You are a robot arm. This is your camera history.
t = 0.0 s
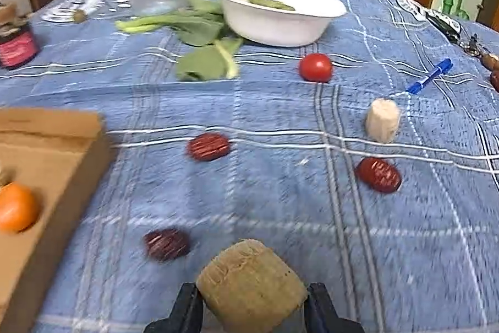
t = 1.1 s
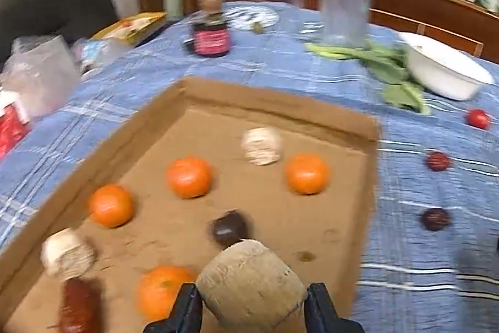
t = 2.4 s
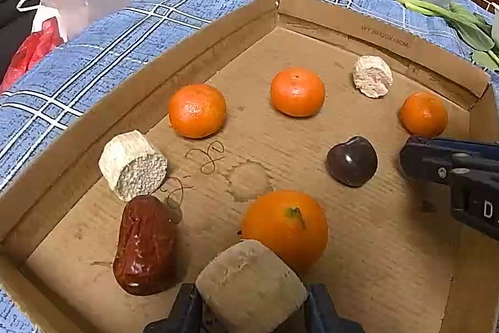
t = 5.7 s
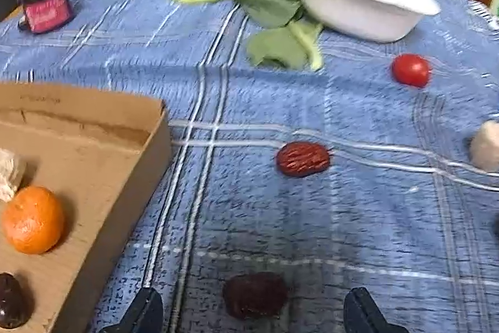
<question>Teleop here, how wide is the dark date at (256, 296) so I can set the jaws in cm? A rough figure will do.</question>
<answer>roughly 2 centimetres</answer>
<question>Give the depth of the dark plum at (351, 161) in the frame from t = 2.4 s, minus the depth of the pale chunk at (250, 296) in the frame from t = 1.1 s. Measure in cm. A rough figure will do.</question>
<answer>6 centimetres</answer>
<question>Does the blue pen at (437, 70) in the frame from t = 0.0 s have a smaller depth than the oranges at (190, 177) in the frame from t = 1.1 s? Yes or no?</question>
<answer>no</answer>
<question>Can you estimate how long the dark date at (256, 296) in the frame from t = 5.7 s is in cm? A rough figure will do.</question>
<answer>roughly 3 centimetres</answer>
